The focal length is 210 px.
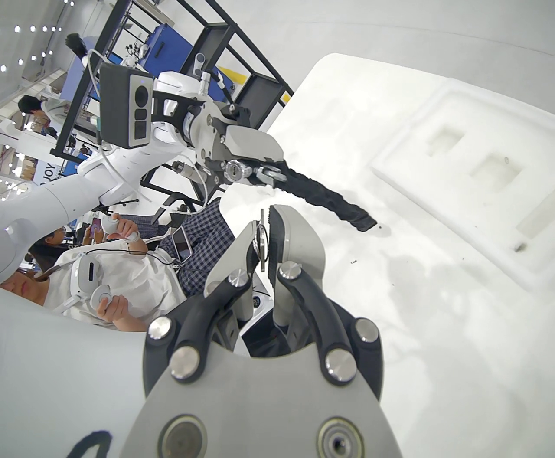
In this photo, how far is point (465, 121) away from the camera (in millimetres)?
323

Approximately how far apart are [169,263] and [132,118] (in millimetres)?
727

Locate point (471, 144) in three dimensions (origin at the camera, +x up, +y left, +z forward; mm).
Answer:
(122, -327, 311)

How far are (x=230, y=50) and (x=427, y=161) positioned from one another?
1.152 m

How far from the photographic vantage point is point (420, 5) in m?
1.028

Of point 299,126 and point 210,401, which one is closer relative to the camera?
point 210,401

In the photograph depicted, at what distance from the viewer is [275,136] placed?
0.653m

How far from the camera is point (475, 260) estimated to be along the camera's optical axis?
299mm

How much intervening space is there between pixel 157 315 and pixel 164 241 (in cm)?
32.1

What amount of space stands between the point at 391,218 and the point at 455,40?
1.201 metres

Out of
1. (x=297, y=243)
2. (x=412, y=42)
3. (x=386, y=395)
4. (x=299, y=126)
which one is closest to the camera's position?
(x=297, y=243)

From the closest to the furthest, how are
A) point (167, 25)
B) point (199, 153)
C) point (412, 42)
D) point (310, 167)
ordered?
point (199, 153), point (310, 167), point (412, 42), point (167, 25)

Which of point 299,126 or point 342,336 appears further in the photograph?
point 299,126

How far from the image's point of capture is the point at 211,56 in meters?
0.795

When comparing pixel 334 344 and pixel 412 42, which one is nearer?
pixel 334 344

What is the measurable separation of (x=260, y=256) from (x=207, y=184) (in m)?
1.221

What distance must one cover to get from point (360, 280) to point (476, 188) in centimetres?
24.4

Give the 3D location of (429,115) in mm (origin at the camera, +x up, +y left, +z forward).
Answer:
(191, -292, 361)

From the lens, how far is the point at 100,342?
30.5cm

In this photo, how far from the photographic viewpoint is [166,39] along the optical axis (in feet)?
4.885

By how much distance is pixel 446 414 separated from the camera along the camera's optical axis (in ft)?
0.880

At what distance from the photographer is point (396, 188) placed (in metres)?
0.380

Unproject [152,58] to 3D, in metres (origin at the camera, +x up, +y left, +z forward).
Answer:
(1.240, 0.915, 1.517)
